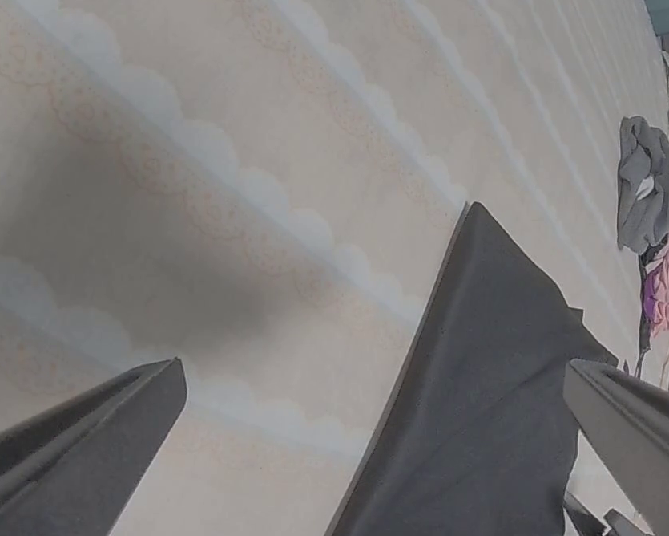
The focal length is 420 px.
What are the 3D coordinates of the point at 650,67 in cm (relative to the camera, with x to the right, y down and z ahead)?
(84.4, -49.7, 82.7)

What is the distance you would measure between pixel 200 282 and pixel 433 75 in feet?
0.58

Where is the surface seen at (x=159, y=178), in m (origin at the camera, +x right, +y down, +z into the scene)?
(-0.061, -0.029, 0.138)

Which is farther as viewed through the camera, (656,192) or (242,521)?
(656,192)

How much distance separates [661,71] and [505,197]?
122.9 cm

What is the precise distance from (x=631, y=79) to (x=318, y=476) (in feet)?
2.81

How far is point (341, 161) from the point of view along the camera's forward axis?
18.9 cm

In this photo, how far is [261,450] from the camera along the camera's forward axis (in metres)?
0.18

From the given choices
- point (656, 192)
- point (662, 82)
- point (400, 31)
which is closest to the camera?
point (400, 31)

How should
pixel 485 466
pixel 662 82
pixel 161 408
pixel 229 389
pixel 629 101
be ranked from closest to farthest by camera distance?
1. pixel 161 408
2. pixel 229 389
3. pixel 485 466
4. pixel 629 101
5. pixel 662 82

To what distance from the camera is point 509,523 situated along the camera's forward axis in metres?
0.33

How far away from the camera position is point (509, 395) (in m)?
0.29

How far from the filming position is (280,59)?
0.16 m

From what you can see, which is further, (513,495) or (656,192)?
(656,192)

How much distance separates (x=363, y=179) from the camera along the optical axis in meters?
0.20

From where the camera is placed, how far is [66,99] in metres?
0.11

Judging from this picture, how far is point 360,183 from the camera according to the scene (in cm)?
19.8

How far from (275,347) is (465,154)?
170 millimetres

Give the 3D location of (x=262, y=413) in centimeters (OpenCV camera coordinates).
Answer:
(-3.1, 6.2, 17.7)

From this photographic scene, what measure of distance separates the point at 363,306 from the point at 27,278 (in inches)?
5.66

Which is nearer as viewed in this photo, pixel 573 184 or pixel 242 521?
pixel 242 521

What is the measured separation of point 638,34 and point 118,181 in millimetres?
1142

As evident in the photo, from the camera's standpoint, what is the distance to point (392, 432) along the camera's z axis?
0.22 meters
